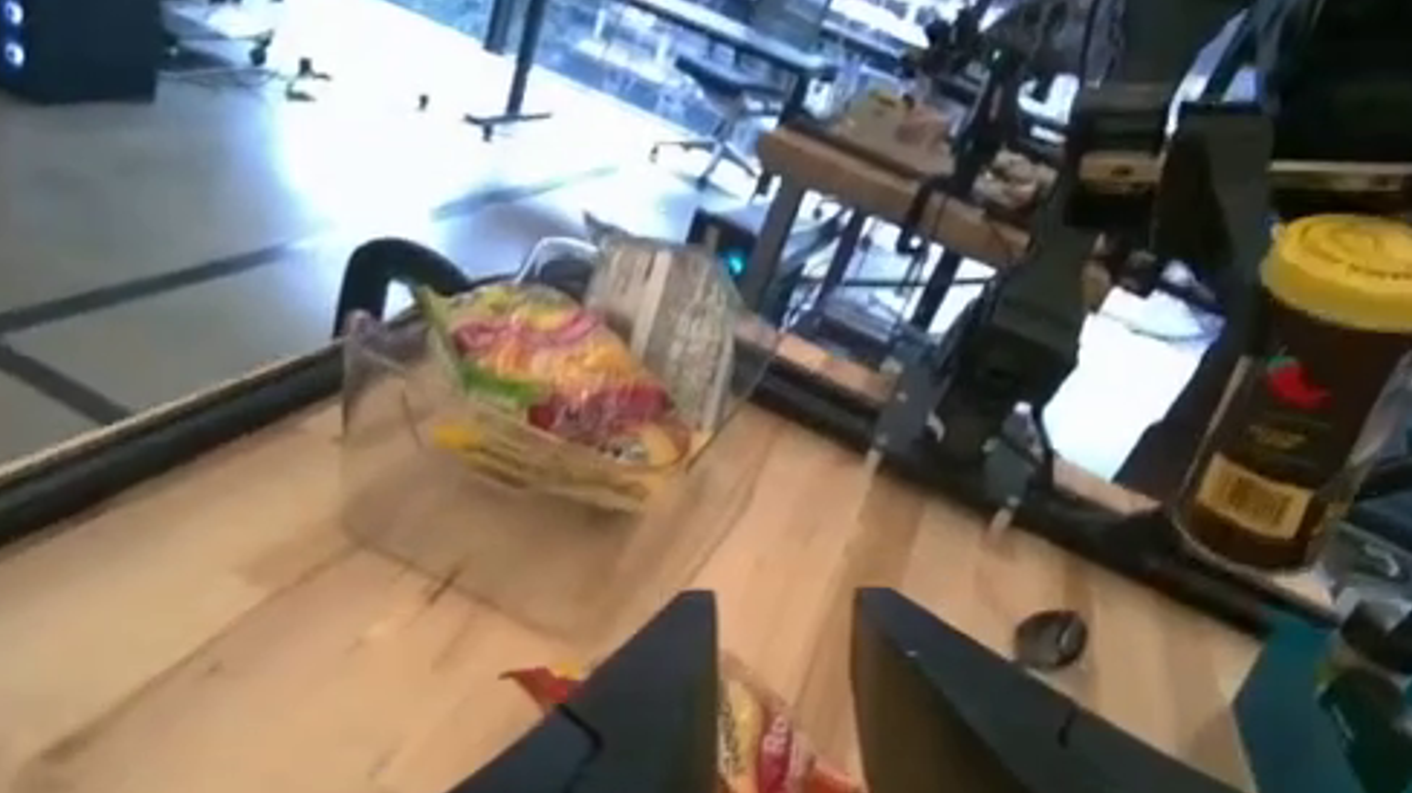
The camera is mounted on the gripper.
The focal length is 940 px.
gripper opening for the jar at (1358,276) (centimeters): 4.8
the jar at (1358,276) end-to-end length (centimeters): 11.6
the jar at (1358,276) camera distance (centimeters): 25.8
